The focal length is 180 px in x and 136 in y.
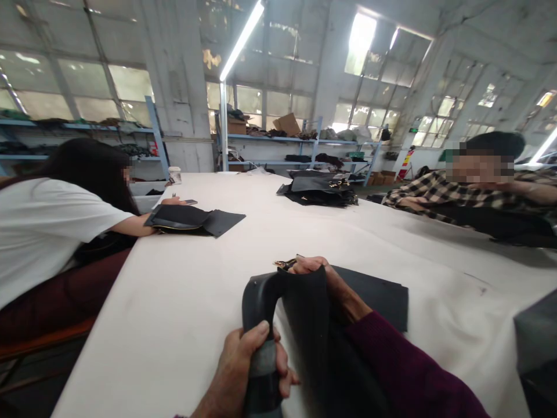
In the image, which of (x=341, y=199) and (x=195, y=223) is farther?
(x=341, y=199)

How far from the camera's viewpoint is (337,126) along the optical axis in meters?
4.273

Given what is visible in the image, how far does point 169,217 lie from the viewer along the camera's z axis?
0.665 m

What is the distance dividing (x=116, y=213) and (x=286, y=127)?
3.521 metres

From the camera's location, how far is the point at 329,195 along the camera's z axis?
1146 millimetres

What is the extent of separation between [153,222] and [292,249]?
50.2 cm

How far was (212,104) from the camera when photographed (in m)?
3.328

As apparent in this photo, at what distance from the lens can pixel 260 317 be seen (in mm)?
222

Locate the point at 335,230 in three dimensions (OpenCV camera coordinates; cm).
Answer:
(22.1, 11.1, 71.9)

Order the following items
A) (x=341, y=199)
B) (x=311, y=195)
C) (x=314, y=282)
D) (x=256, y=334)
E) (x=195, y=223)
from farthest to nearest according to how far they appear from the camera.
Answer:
(x=311, y=195), (x=341, y=199), (x=195, y=223), (x=314, y=282), (x=256, y=334)

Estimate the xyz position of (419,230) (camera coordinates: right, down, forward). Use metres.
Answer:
(0.557, 0.112, 0.747)

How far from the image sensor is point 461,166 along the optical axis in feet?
2.985

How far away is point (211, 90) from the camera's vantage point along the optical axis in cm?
318.7

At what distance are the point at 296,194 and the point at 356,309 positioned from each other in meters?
0.994

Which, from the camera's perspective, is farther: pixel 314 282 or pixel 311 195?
pixel 311 195

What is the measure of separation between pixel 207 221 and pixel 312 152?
3.704 m

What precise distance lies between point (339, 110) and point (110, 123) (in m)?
4.549

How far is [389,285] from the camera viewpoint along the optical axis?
0.412 m

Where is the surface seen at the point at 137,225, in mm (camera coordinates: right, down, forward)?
(-476, 74, 576)

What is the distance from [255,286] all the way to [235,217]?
1.835ft

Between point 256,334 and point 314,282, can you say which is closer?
point 256,334

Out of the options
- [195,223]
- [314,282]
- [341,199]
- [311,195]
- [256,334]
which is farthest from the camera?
[311,195]

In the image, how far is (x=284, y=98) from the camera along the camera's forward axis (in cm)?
368.4
